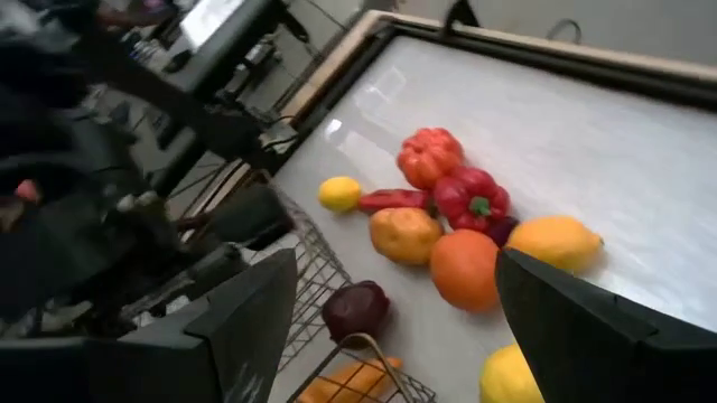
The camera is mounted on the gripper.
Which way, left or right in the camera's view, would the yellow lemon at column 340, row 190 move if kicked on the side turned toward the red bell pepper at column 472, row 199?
left
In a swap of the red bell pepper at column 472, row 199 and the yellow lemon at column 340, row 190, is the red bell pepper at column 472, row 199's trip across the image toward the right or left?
left
